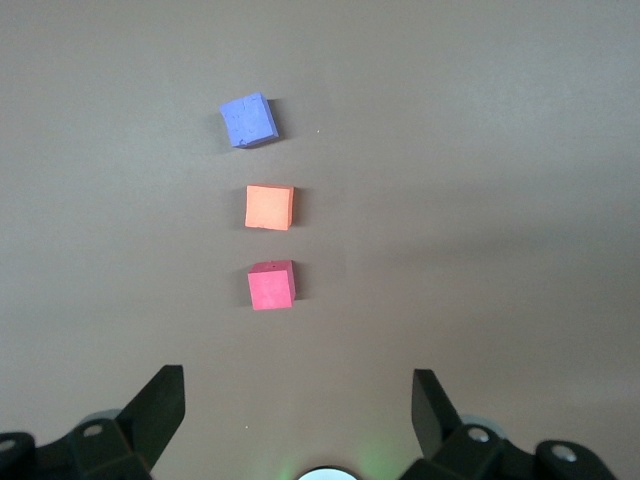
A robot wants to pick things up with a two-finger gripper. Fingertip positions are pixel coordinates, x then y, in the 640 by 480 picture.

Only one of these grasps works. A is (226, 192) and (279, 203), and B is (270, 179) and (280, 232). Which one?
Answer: B

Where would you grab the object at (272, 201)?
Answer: [[244, 203], [298, 208]]

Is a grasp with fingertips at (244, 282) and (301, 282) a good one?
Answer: Yes

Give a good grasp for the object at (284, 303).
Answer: [[248, 286], [299, 281]]

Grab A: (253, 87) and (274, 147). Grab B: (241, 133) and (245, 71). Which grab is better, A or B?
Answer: A

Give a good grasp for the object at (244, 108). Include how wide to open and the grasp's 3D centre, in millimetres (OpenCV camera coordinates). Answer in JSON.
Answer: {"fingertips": [[225, 130], [278, 113]], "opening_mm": 82, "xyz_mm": [-104, -177, 561]}

